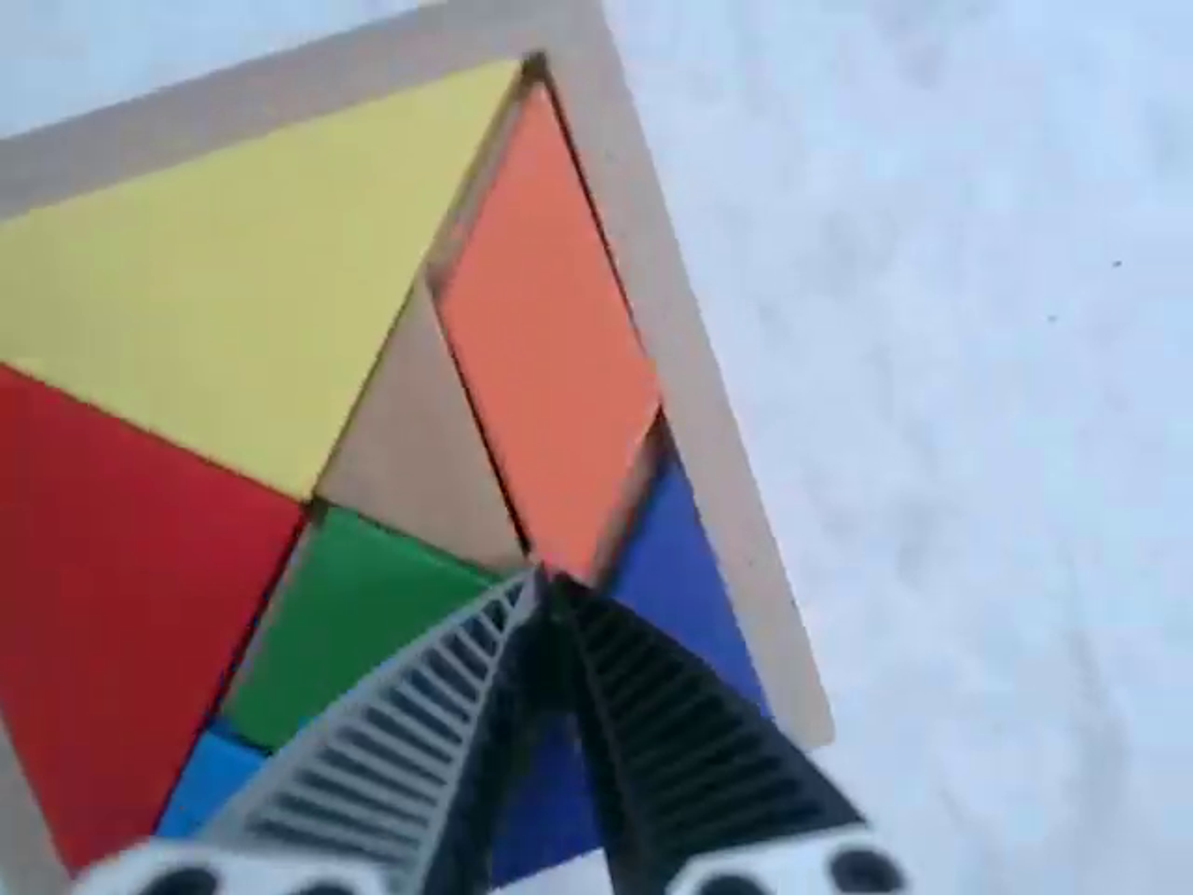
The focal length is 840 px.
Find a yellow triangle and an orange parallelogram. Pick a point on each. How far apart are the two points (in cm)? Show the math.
Yellow triangle: at (263, 280), depth ≈ 11.6 cm
Orange parallelogram: at (543, 336), depth ≈ 12.0 cm
Gap across the image ≈ 3.9 cm
Depth gap = 12.0 - 11.6 = 0.4 cm
Straight-line distance = √(gap across the image² + depth gap²) = √(3.9² + 0.4²) = 3.9 cm
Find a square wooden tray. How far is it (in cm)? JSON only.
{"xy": [644, 280], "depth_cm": 12.1}
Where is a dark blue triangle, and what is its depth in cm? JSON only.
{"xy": [681, 588], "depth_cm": 12.7}
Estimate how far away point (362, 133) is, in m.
0.117
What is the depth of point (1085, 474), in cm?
13.8
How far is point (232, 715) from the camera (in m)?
0.122
